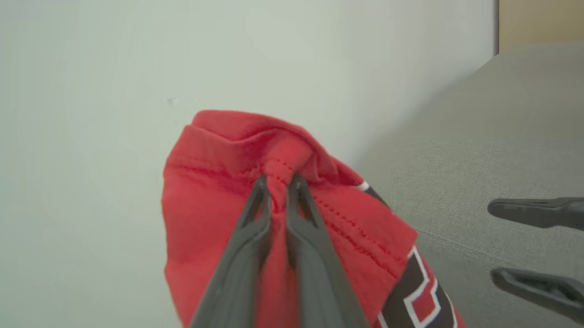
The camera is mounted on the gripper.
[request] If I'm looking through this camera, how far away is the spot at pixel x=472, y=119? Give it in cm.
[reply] 64.8 cm from the camera.
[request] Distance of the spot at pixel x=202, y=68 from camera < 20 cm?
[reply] no
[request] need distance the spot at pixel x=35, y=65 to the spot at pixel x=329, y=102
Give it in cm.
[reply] Roughly 56.5 cm.
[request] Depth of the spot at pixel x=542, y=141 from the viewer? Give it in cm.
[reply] I'd estimate 51.8 cm.
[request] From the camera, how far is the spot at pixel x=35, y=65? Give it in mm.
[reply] Its depth is about 355 mm.
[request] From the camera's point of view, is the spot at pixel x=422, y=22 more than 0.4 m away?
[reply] yes
